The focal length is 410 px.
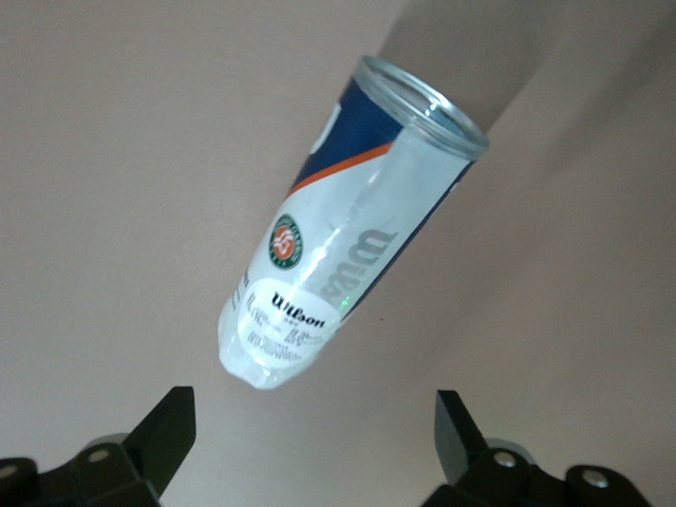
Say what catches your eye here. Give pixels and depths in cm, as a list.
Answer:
- can (349, 222): 19.4 cm

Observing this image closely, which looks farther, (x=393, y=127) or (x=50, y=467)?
(x=50, y=467)

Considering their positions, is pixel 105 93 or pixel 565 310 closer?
pixel 105 93

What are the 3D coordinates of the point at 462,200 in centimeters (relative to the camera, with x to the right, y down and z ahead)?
(7.6, -3.6, 25.7)

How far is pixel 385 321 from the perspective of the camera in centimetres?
31.9

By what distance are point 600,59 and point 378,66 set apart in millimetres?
118

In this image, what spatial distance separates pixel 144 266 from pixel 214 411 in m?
0.18

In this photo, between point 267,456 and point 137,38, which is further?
point 267,456

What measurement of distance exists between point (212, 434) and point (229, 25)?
1.301 ft

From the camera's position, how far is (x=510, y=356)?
1.035 ft

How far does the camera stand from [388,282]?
299mm

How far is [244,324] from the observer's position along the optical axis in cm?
24.9

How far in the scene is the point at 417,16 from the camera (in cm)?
20.8

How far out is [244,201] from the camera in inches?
11.15

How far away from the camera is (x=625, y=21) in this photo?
0.20m

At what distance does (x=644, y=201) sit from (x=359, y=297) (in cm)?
17.7

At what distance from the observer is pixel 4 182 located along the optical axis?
30.9 centimetres

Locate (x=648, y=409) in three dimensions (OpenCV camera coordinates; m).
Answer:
(0.241, 0.119, 0.320)
